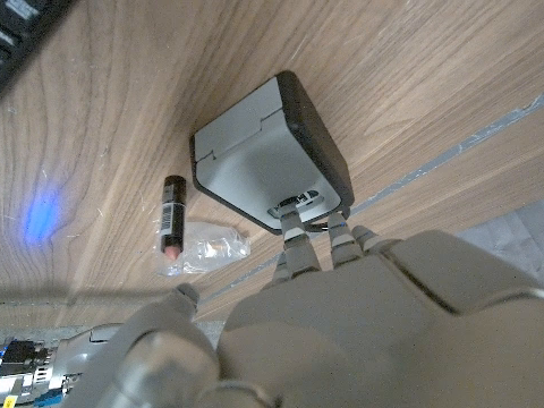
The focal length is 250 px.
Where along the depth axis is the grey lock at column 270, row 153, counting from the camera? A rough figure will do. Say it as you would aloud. Six inches.
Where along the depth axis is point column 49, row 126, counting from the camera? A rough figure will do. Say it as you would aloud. Six inches.
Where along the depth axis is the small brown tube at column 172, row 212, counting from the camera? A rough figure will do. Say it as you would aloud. Eight inches.
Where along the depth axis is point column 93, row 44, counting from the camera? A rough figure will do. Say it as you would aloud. Five inches.
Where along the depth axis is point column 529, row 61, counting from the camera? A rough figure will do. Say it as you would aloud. Seven inches.
